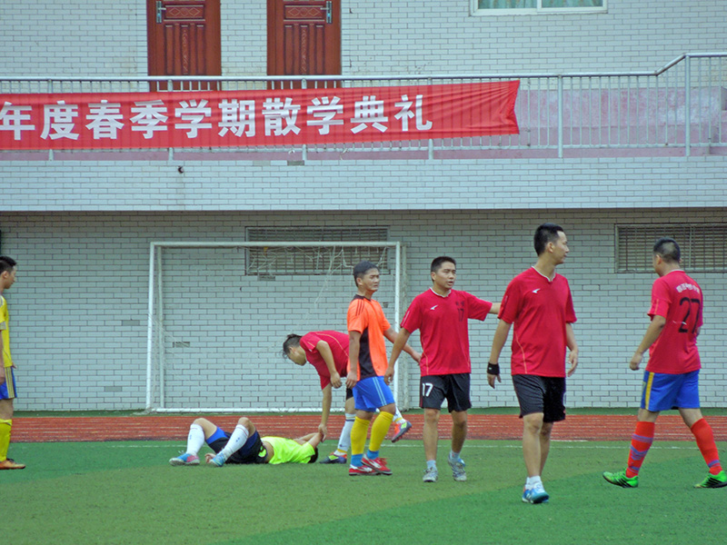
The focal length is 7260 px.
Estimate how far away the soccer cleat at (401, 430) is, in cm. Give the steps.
Endpoints: (410, 422), (391, 441)
Real span ≈ 23.1 cm
Apparent span = sqrt((410 - 391)^2 + (441 - 422)^2) = 27 px
Depth = focal length * real span / apparent span = 7260 * 23.1 / 27 = 6211.3 cm
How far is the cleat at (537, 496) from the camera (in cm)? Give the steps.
Endpoints: (521, 497), (548, 494)
Real span ≈ 17.3 cm
Apparent span = sqrt((548 - 521)^2 + (497 - 494)^2) = 27 px
Depth = focal length * real span / apparent span = 7260 * 17.3 / 27 = 4651.8 cm
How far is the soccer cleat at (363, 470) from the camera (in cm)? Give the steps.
Endpoints: (348, 473), (377, 472)
Real span ≈ 22.7 cm
Apparent span = sqrt((377 - 348)^2 + (473 - 472)^2) = 29 px
Depth = focal length * real span / apparent span = 7260 * 22.7 / 29 = 5682.8 cm
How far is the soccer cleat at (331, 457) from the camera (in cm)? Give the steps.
Endpoints: (320, 461), (347, 461)
Real span ≈ 22.8 cm
Apparent span = 347 - 320 = 27 px
Depth = focal length * real span / apparent span = 7260 * 22.8 / 27 = 6130.7 cm
